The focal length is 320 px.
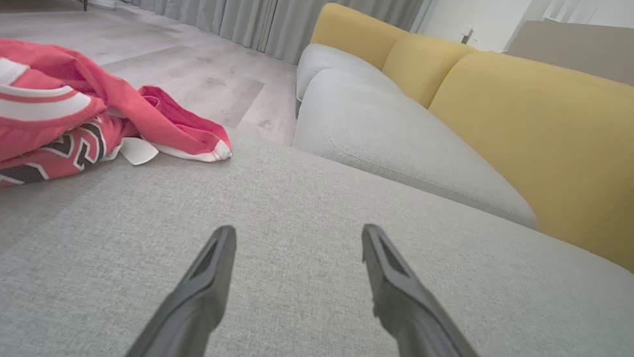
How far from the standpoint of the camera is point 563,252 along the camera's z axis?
1.567 ft

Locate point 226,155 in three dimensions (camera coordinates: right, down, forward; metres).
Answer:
(-0.093, -0.024, 0.323)

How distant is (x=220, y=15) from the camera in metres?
3.400

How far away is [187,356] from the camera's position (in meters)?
0.060

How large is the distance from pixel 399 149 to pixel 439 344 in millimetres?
679

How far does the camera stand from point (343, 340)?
0.627 ft

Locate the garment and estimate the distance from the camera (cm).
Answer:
(11, 111), 16.5 cm

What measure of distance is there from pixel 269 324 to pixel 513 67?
134.5 centimetres

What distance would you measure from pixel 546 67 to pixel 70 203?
132.2cm

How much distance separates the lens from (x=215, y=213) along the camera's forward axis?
24.9cm

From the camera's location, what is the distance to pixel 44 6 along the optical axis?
2094mm

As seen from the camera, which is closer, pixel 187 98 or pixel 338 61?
pixel 187 98

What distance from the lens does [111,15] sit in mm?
2537

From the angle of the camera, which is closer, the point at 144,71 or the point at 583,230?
the point at 583,230

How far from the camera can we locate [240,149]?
0.374 metres

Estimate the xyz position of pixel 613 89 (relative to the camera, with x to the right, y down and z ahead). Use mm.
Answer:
(725, -217, 806)

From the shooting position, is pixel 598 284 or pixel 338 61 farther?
pixel 338 61

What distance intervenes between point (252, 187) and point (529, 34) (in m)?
1.864
